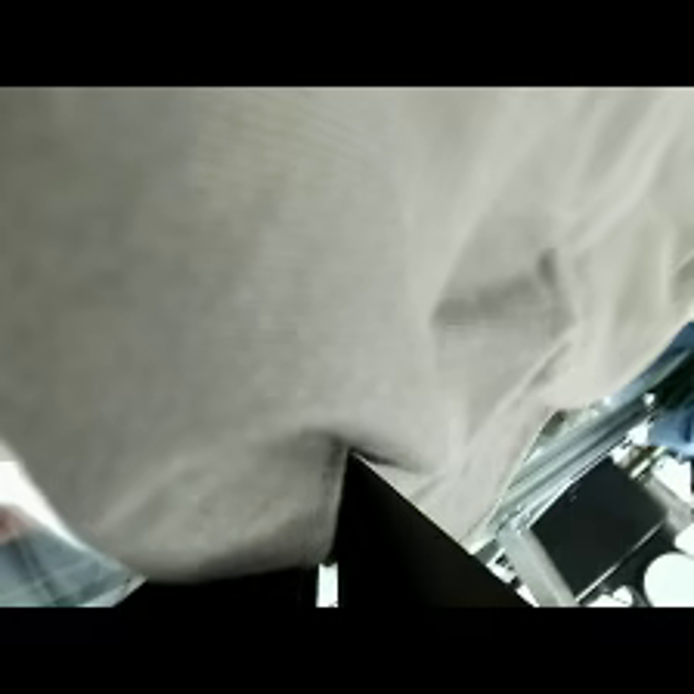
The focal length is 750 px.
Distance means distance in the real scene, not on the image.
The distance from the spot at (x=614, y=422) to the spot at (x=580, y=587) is 14.8 cm.
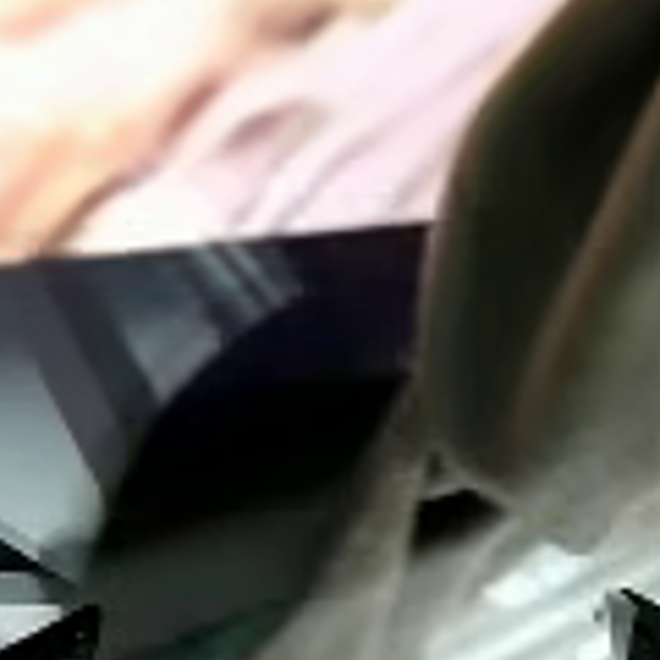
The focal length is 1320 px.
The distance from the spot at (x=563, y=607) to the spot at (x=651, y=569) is 5.1 cm.
